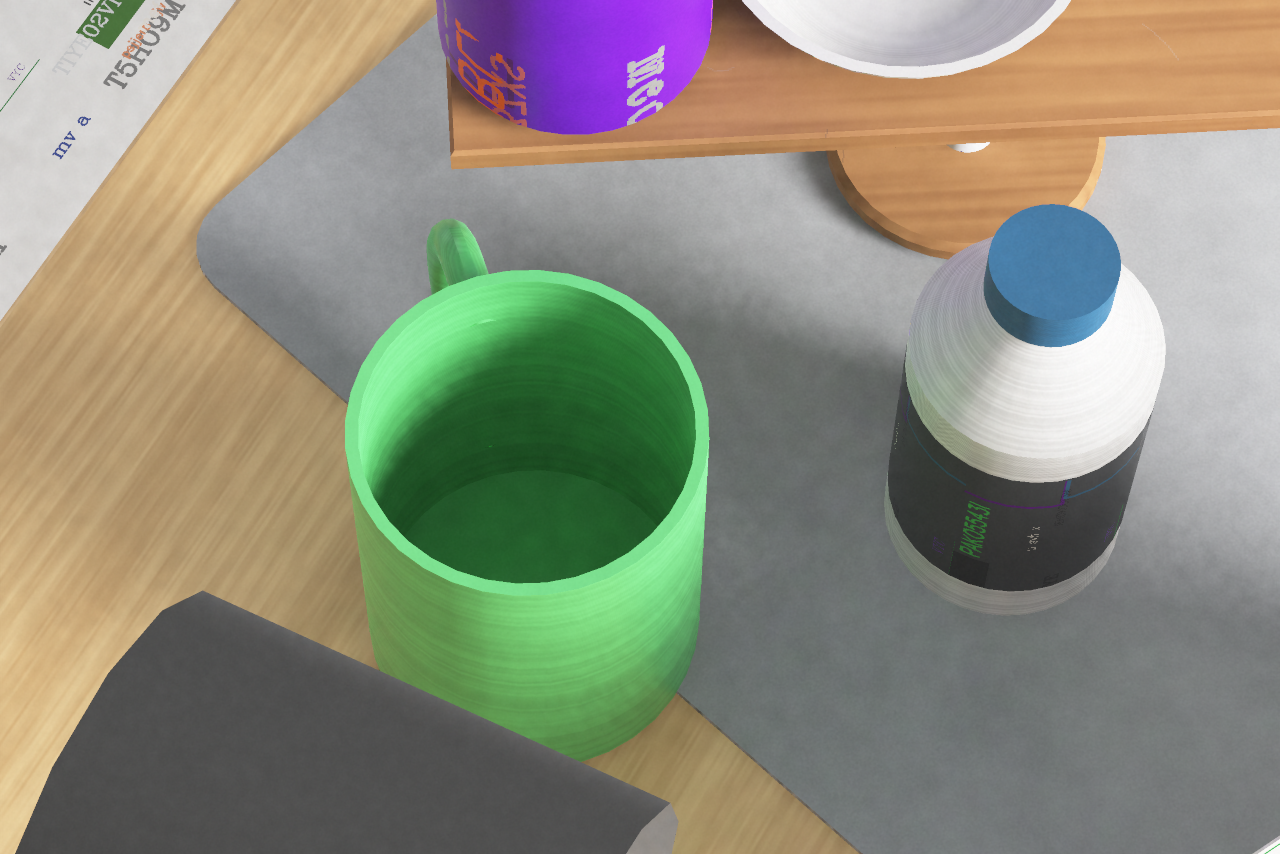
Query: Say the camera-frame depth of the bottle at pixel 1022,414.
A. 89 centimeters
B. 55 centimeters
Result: A. 89 centimeters
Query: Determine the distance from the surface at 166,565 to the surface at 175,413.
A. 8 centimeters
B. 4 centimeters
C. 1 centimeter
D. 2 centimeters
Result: B. 4 centimeters
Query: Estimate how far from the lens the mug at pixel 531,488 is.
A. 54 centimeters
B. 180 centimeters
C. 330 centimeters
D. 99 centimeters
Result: D. 99 centimeters
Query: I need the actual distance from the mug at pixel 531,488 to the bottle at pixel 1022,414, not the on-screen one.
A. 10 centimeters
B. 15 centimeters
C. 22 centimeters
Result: B. 15 centimeters
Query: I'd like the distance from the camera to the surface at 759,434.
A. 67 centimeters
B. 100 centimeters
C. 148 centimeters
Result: B. 100 centimeters
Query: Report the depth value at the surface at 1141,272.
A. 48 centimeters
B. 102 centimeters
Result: B. 102 centimeters
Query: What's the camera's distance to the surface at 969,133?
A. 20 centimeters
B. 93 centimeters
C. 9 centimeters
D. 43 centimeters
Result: B. 93 centimeters
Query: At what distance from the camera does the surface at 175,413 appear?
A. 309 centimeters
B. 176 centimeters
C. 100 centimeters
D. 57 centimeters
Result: C. 100 centimeters
